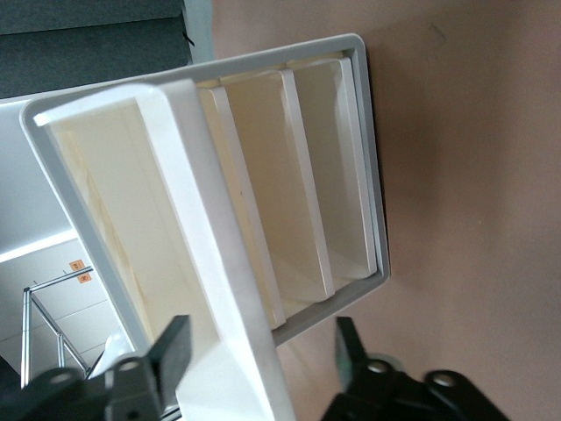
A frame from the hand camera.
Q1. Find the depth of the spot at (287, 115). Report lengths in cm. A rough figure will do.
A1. 32

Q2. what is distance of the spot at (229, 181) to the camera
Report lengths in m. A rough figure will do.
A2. 0.32

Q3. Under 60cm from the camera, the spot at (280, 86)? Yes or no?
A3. Yes

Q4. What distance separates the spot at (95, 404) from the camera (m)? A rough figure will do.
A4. 0.10

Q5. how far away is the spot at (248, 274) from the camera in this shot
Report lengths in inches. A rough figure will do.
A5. 7

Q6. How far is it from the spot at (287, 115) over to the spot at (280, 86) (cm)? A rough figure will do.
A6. 3

